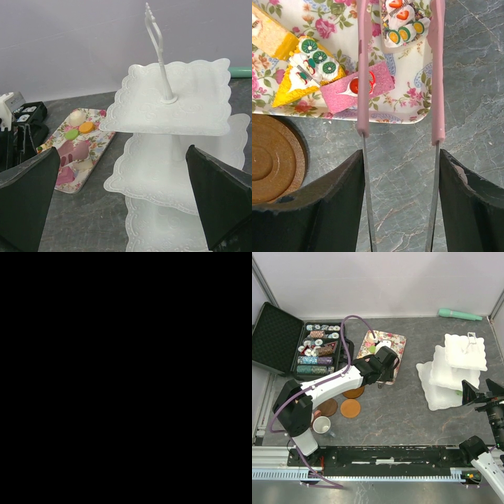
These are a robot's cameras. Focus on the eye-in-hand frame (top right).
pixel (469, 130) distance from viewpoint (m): 0.253
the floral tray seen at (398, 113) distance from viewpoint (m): 0.246
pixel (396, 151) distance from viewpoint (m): 0.258
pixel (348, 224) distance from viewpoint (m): 0.101
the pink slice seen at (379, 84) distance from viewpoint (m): 0.212
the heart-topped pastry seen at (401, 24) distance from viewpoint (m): 0.199
